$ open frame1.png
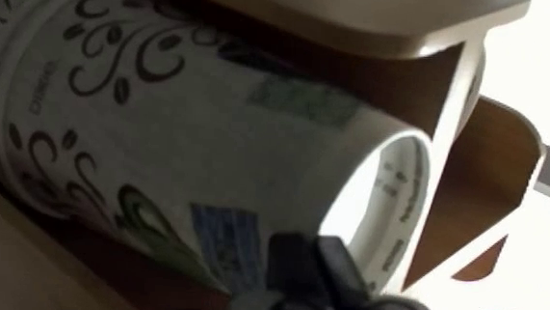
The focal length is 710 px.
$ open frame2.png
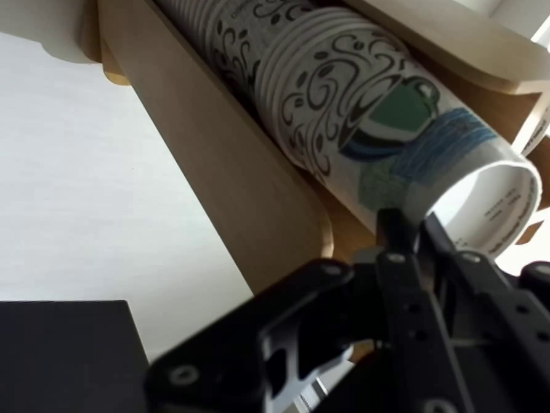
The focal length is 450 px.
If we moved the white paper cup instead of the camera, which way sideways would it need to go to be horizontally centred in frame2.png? left
